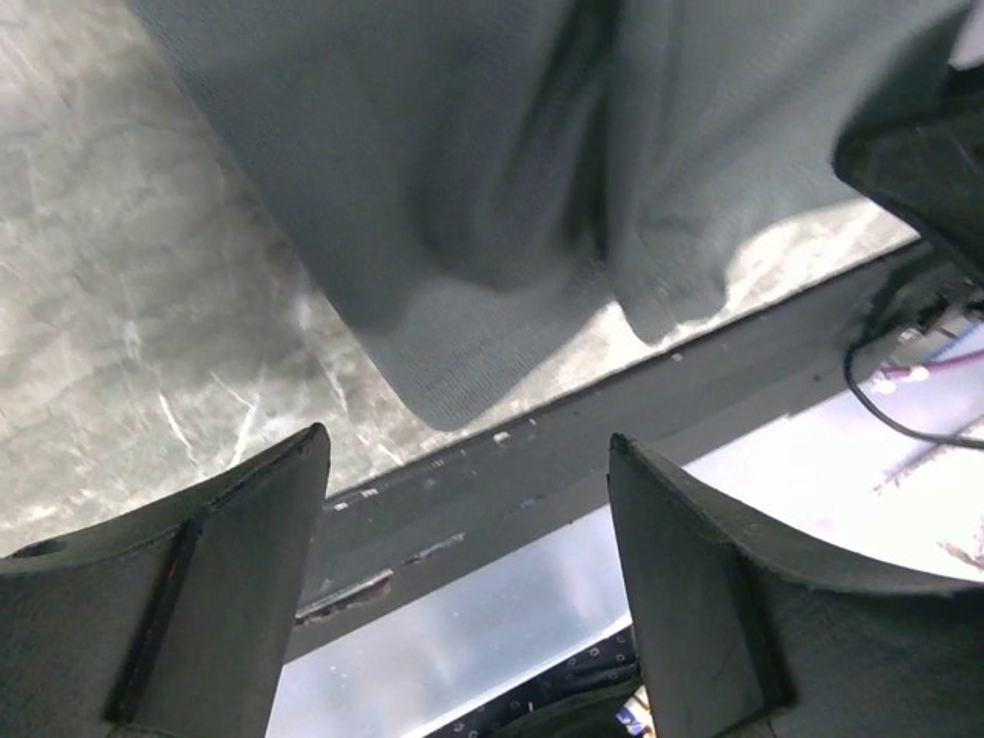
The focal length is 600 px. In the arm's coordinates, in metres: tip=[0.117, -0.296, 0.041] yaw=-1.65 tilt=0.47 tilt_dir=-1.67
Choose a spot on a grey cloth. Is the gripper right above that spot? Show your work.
Grey cloth: at (480, 169)
Where the gripper would land: (427, 376)
Error right in the image ≈ 0.018 m
Error up in the image ≈ 0.057 m
Image right, in the arm's axes = (cos(yaw), sin(yaw)) = (cos(-1.65), sin(-1.65)) = (-0.079, -0.997)
Image up, in the arm's axes = (-sin(yaw), cos(yaw)) = (0.997, -0.079)
Move = error right × image right + error up × image up = 0.018 × (-0.079, -0.997) + 0.057 × (0.997, -0.079) = (0.055, -0.022) m
Target = tip + move = (0.117, -0.296) + (0.055, -0.022) = (0.172, -0.318) m
Distance to move = √(0.055² + (-0.022)²) = 0.059 m
Lined up (within 0.02 m)? 0.059 ≥ 0.02, so no
